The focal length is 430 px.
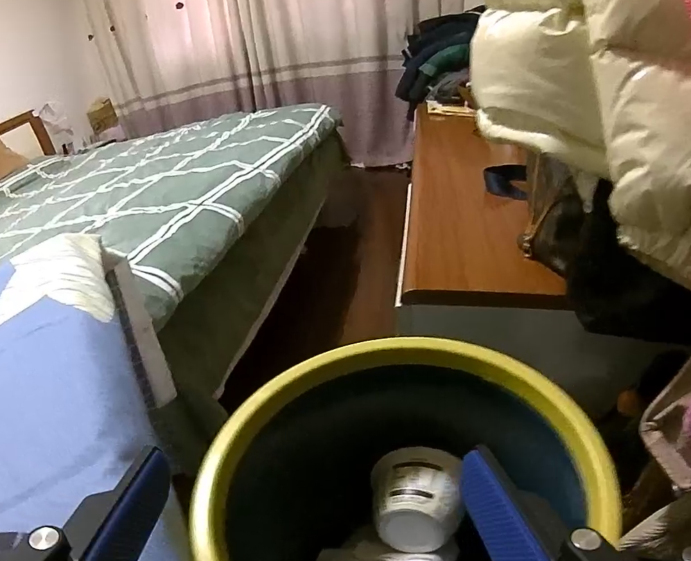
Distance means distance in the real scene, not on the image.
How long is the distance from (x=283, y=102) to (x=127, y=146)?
1145 millimetres

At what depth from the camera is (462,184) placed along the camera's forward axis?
924 mm

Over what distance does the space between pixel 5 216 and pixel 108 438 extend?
1984 millimetres

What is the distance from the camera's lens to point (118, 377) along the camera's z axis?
24.1 centimetres

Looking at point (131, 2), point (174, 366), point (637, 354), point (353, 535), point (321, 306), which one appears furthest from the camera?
point (131, 2)

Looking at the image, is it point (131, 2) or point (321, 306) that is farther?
point (131, 2)

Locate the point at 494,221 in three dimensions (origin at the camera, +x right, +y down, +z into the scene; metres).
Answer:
(0.272, -0.112, 0.743)

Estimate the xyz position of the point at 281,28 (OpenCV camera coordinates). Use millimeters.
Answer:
(-394, -1754, 2534)

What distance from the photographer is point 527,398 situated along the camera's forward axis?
0.255 metres

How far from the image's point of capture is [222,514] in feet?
0.657

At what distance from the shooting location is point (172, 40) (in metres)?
2.635

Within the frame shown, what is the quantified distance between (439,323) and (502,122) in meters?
0.333

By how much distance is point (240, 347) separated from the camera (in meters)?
1.033

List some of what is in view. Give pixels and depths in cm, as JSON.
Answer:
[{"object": "wooden desk", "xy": [464, 220], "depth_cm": 76.2}, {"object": "green quilt", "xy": [125, 192], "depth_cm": 124.1}, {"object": "white tub", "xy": [415, 498], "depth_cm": 28.8}, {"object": "yellow-rimmed bin", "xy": [248, 413], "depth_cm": 25.2}]

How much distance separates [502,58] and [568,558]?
1.048ft

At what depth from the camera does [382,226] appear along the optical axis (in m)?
2.286

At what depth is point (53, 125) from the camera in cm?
256.3

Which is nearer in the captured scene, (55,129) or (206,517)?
(206,517)
